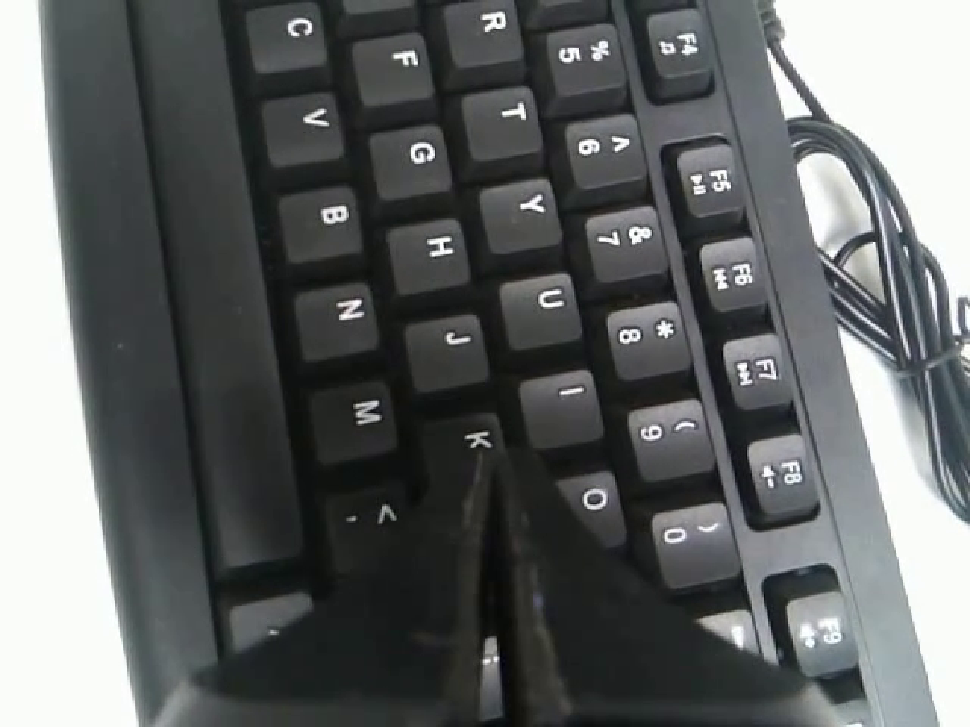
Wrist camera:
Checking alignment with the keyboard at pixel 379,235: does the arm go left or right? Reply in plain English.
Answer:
To center on the keyboard at pixel 379,235, the arm must translate left.
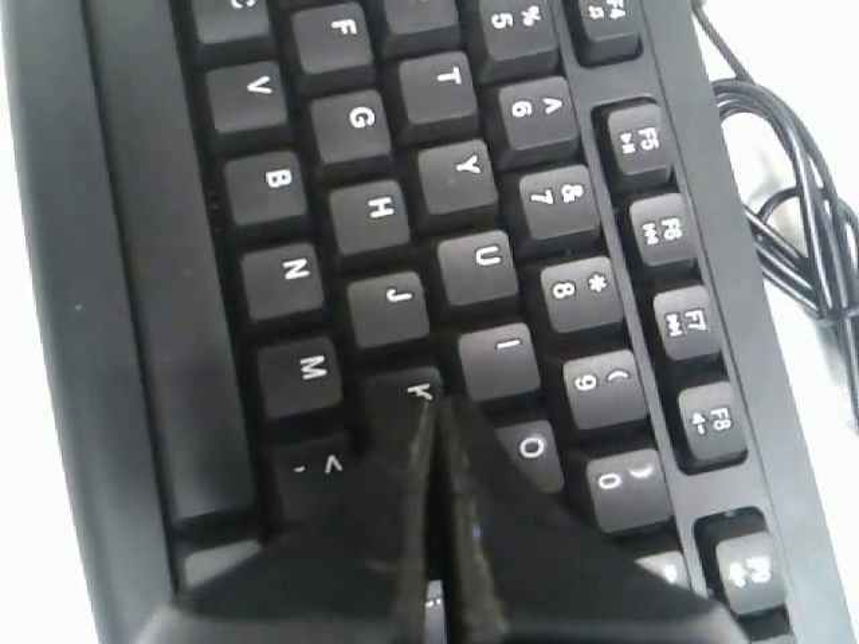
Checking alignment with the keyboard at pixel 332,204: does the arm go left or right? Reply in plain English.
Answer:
To center on the keyboard at pixel 332,204, the arm must translate left.
